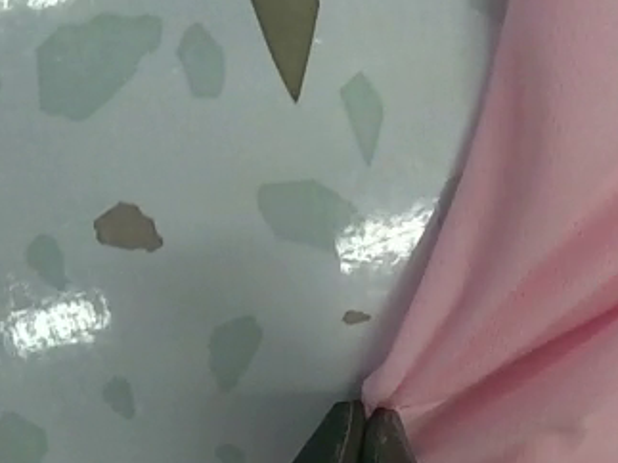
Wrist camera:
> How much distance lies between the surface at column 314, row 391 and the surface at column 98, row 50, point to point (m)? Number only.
0.072
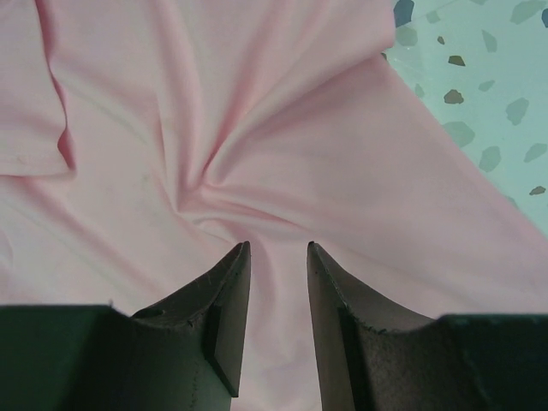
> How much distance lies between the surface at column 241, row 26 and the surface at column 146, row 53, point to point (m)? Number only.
0.069
